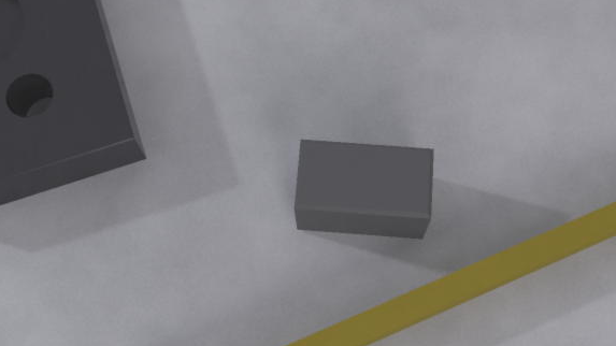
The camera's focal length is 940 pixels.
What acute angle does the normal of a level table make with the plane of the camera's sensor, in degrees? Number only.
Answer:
73
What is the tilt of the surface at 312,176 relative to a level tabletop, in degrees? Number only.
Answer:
0
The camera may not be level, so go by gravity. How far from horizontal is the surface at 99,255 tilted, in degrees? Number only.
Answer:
0
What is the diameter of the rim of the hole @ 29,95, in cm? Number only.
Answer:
1.7
